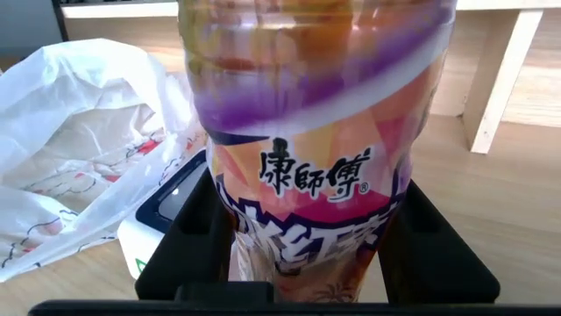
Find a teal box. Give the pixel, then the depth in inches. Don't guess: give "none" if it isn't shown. none
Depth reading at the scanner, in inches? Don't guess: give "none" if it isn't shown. 8.2 inches
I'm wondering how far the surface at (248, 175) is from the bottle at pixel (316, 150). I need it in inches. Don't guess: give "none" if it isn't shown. 0.7 inches
